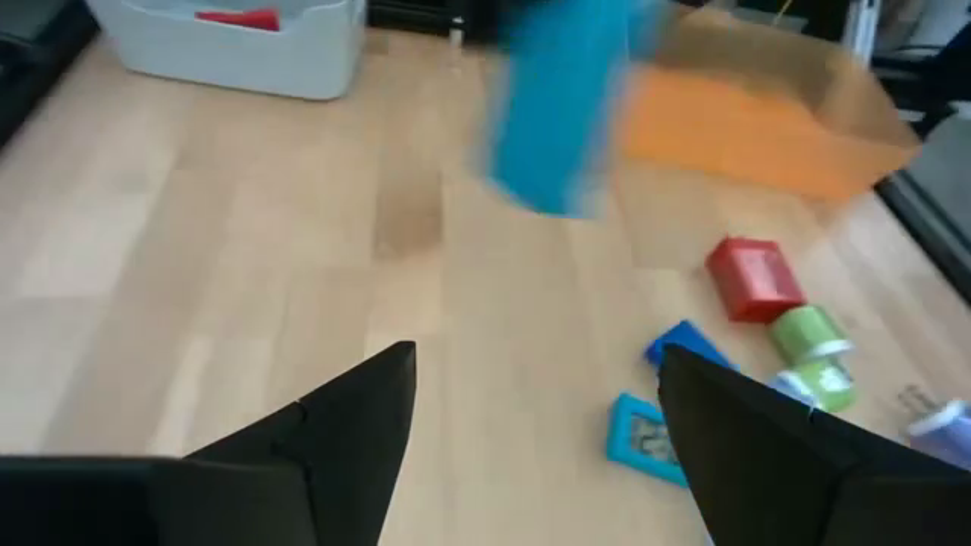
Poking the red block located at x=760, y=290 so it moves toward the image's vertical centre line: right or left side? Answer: right
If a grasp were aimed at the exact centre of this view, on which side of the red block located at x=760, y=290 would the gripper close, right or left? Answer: left
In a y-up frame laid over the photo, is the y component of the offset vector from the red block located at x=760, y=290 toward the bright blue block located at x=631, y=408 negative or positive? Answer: negative
